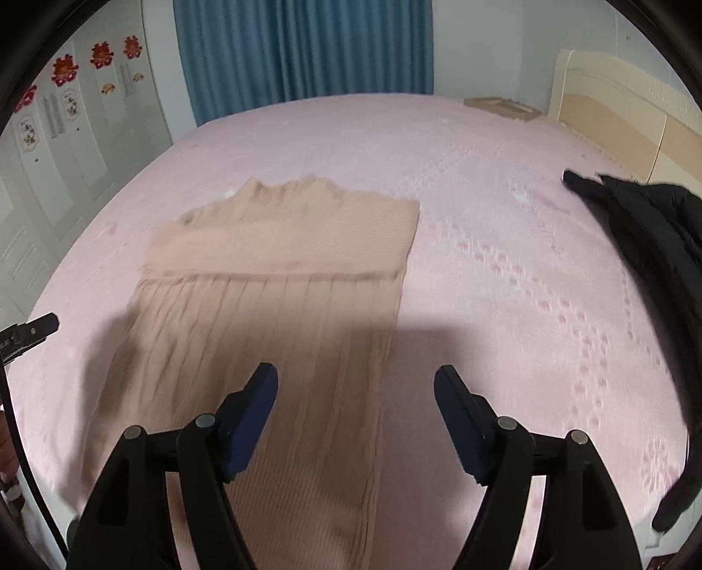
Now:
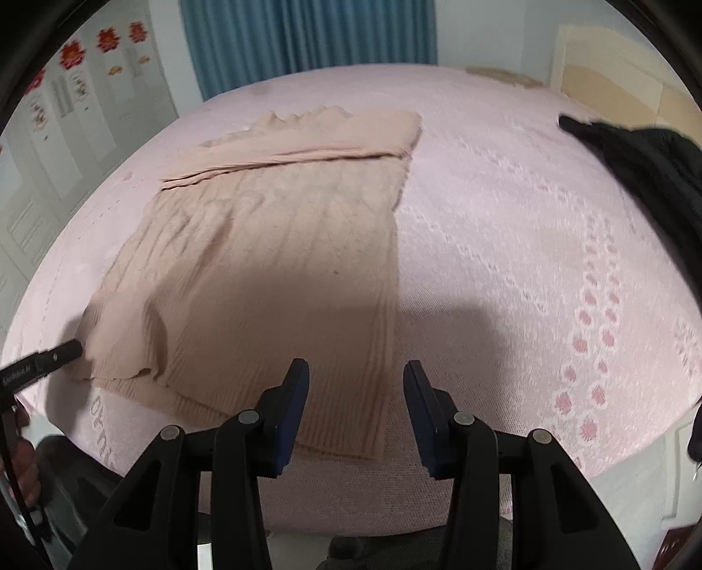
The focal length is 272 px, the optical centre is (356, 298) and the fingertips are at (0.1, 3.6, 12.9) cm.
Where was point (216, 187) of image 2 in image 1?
[198, 302]
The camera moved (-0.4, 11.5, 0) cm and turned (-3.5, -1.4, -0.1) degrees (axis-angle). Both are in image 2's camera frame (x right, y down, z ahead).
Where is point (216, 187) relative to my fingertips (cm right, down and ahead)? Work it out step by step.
Match in image 1: (198, 302)
Lens distortion: too large to triangulate
Estimated depth ≈ 26.3 cm
Right of the camera ≈ -16.0 cm
Down from the camera ≈ -12.7 cm
Offset = (right, down, depth) - fingertips = (-16.0, -12.7, 26.3) - (0.1, 3.6, 12.9) = (-16.1, -16.3, 13.4) cm
Would the fingertips close on that exact spot? no
